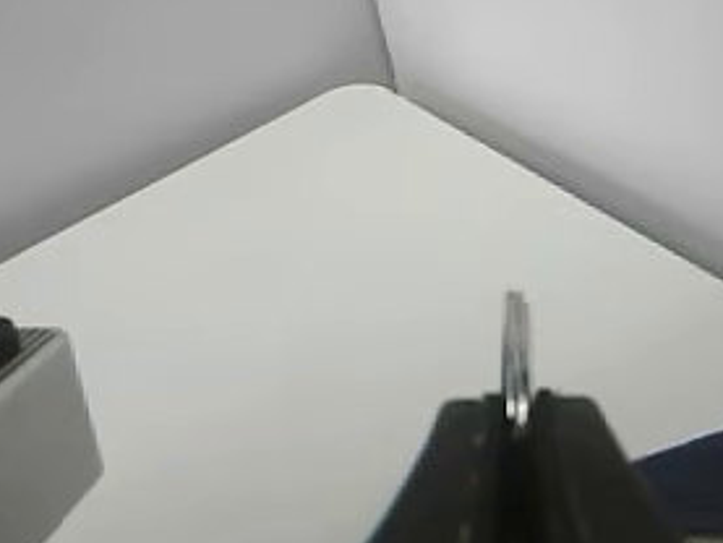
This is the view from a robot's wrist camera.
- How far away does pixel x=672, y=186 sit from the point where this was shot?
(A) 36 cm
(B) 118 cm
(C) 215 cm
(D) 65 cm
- D
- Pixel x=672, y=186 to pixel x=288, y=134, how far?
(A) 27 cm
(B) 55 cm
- A
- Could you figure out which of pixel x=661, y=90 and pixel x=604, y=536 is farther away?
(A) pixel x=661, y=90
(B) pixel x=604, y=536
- A
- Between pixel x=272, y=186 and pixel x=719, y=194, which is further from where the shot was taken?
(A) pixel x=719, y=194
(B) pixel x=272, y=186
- B
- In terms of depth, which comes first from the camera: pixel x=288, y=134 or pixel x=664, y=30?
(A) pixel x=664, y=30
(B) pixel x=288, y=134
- A
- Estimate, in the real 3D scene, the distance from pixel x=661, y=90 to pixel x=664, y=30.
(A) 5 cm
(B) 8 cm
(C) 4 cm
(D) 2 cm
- C
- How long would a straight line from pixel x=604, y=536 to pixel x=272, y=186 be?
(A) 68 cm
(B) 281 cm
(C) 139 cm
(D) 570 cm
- A
